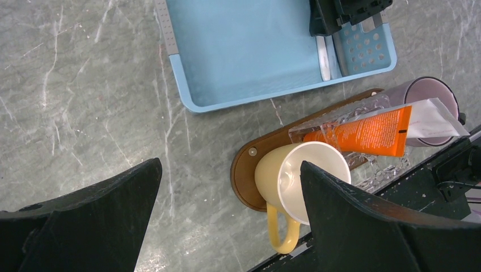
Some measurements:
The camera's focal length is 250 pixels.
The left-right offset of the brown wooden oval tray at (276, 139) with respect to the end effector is 5.5 centimetres to the right.
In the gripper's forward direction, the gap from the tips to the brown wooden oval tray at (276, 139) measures 13.2 centimetres.
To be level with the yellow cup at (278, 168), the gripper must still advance 4.3 centimetres.
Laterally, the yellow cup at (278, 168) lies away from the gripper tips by 4.2 centimetres to the right.
